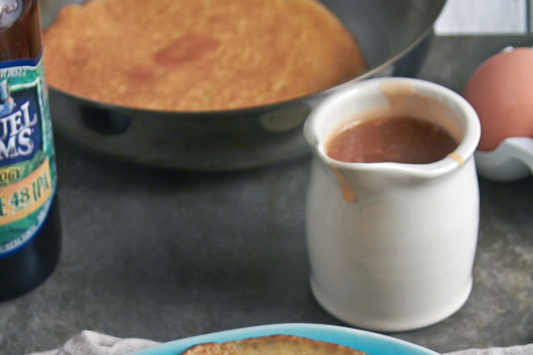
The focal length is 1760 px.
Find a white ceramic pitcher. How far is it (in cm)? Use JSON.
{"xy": [393, 212], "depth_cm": 65.9}
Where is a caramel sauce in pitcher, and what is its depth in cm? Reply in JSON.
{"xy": [391, 141], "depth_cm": 68.5}
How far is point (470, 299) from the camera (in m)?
0.722
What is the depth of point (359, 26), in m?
0.862
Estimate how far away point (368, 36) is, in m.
0.854
